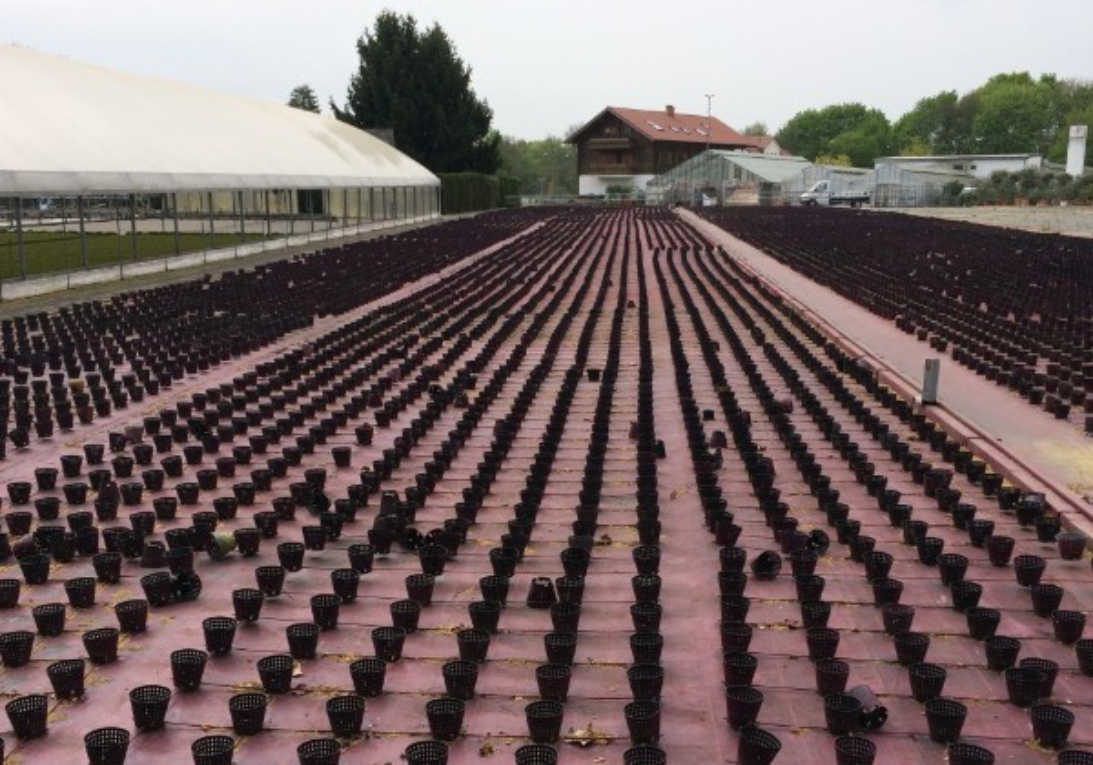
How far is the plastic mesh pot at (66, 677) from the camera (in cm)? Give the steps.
Edges: (66, 659), (66, 700)
Physical size ≈ 20.6 cm
Size in the image = 700 − 659 = 41 px
Focal length ≈ 980 px
Distance = focal length × physical size / size in the image = 980 × 20.6 / 41 = 492.4 cm
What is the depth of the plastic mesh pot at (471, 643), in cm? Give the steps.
Edges: (473, 628), (473, 662)
Physical size ≈ 18.3 cm
Size in the image = 662 − 628 = 34 px
Distance = focal length × physical size / size in the image = 980 × 18.3 / 34 = 527.5 cm
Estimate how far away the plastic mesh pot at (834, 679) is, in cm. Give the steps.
Edges: (832, 658), (832, 693)
Physical size ≈ 17.8 cm
Size in the image = 693 − 658 = 35 px
Distance = focal length × physical size / size in the image = 980 × 17.8 / 35 = 498.4 cm
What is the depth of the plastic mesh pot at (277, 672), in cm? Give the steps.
Edges: (275, 655), (275, 694)
Physical size ≈ 19.9 cm
Size in the image = 694 − 655 = 39 px
Distance = focal length × physical size / size in the image = 980 × 19.9 / 39 = 500.1 cm
